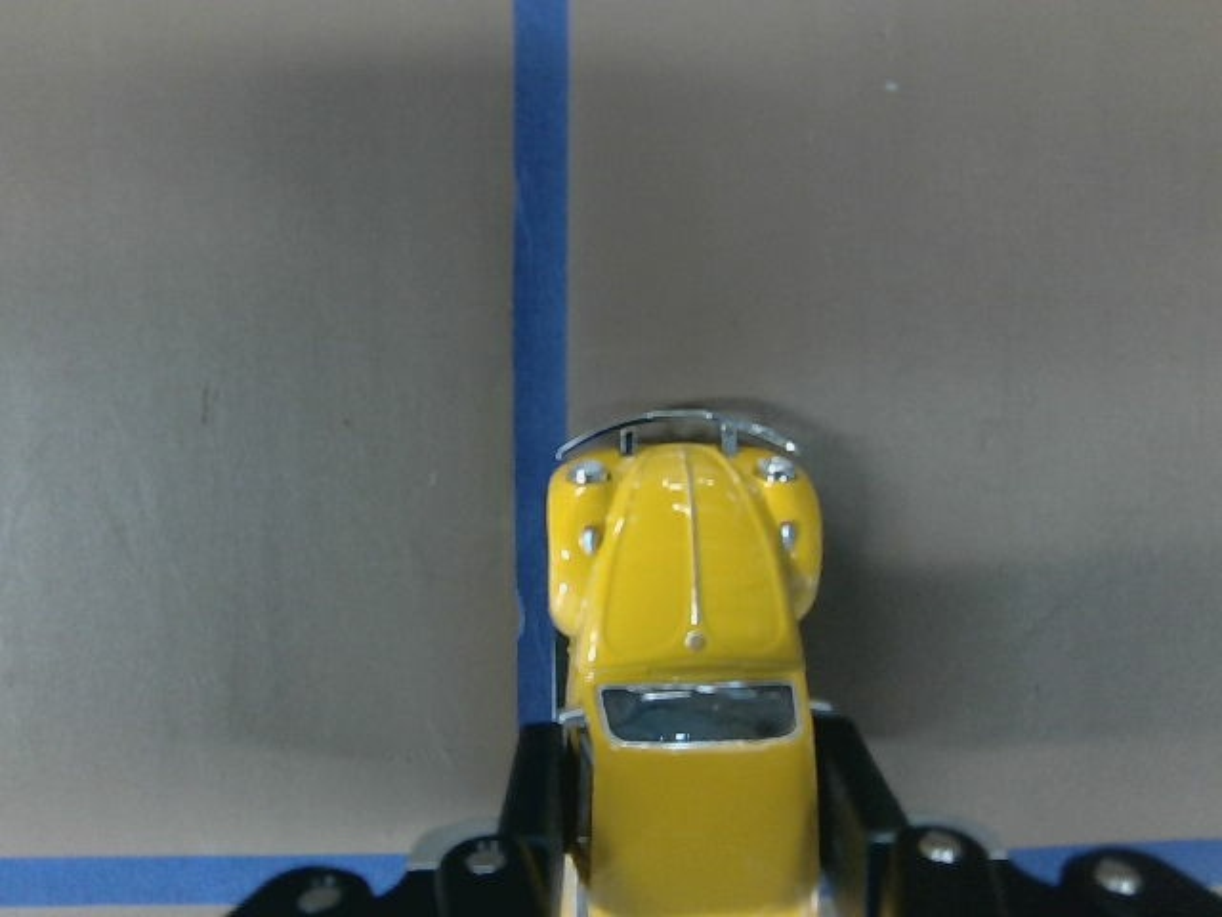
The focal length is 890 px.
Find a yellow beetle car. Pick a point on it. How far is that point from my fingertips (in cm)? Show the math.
Where the fingertips would meet: pixel (684, 779), depth ≈ 16.0 cm
Yellow beetle car: pixel (684, 530), depth ≈ 14.5 cm
Forward = object depth - fingertip depth = 14.5 - 16.0 = -1.5 cm
Right of the fingertips ≈ -0.1 cm
Down from the fingertips ≈ -4.6 cm
Straight-line distance = √(forward² + right² + down²) = √((-1.5)² + (-0.1)² + (-4.6)²) = 4.8 cm
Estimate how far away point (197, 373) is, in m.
0.17
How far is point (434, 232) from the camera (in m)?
0.17
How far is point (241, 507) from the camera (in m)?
0.17
